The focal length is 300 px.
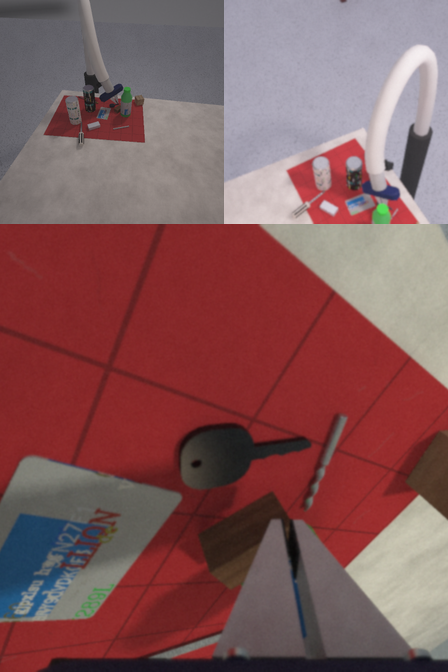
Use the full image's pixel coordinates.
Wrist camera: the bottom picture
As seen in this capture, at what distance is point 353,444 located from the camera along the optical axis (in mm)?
136

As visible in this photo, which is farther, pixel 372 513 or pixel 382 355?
pixel 372 513

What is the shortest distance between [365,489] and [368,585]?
170 mm

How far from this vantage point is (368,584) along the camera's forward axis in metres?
0.28

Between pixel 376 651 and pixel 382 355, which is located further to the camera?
pixel 382 355

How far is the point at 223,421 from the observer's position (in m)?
0.10

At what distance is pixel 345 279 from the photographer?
0.293 ft

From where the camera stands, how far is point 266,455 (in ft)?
0.39

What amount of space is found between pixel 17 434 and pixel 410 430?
0.533 feet

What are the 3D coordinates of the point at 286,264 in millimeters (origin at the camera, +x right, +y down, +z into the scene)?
(17, -50, 80)

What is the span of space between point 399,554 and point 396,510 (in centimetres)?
9.0

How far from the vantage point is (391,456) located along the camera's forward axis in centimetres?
15.4

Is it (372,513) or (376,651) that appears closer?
(376,651)

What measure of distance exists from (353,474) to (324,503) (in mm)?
22

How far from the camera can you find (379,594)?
31.3 cm

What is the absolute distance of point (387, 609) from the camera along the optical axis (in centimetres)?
36.5

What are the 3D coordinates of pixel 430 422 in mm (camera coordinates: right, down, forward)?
(107, -13, 146)
